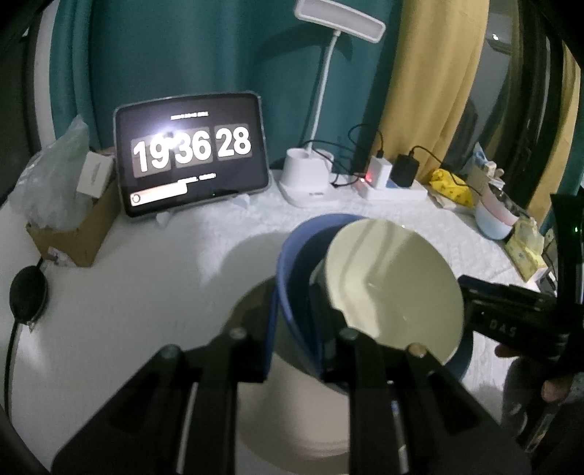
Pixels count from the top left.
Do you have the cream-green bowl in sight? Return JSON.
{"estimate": true}

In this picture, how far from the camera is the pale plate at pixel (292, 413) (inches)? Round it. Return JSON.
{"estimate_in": 6}

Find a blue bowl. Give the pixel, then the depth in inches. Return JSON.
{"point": [292, 263], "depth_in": 6}

